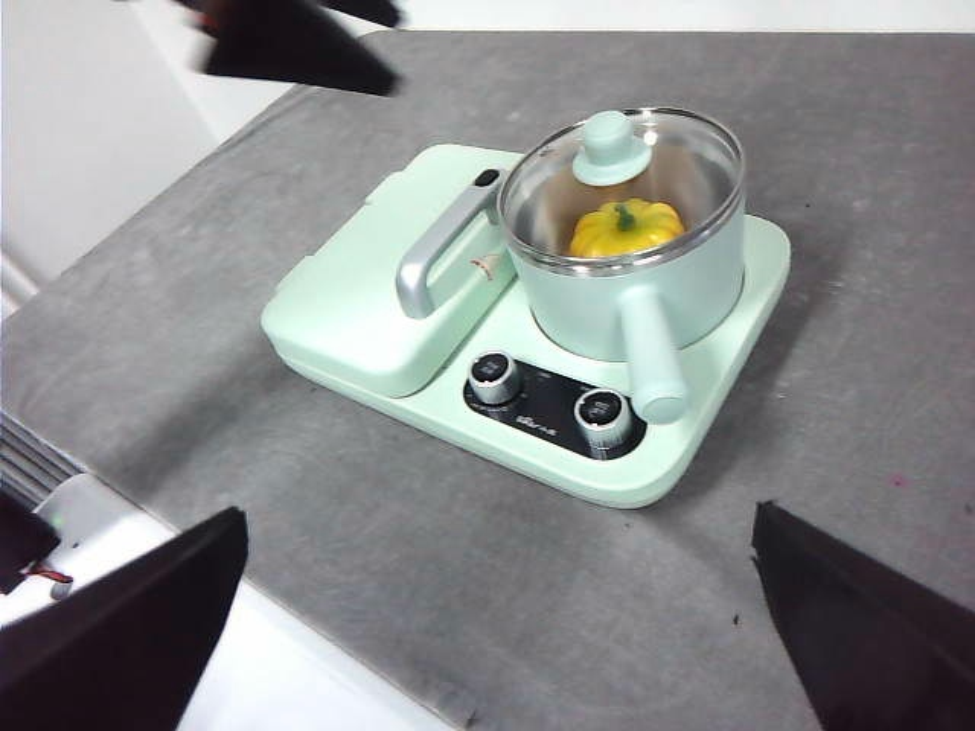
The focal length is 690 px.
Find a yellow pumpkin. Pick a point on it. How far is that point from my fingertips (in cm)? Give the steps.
Where the fingertips would meet: at (505, 528), depth ~ 12.3 cm
Yellow pumpkin: at (634, 224), depth ~ 46.8 cm
Ahead = object depth - fingertip depth = 46.8 - 12.3 = 34.5 cm
Right of the fingertips ~ 9.1 cm
Down from the fingertips ~ -12.4 cm
Distance = sqrt(ahead**2 + right**2 + down**2) = sqrt(34.5**2 + 9.1**2 + (-12.4)**2) = 37.8 cm
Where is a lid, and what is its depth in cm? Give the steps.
Location: (675, 159)
Edges: (503, 221), (743, 157)
Apparent size = sqrt((743 - 503)**2 + (221 - 157)**2) = 248 px
Real size ~ 15.7 cm
Distance from the camera = focal length * real size / apparent size = 690 * 15.7 / 248 = 43.7 cm
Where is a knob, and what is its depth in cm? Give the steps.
Location: (495, 379)
Edges: (483, 354), (506, 400)
Apparent size = sqrt((506 - 483)**2 + (400 - 354)**2) = 51 px
Real size ~ 3.7 cm
Distance from the camera = focal length * real size / apparent size = 690 * 3.7 / 51 = 50.1 cm
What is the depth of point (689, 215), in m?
0.47
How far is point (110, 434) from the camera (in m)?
0.64
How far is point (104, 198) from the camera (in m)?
1.52
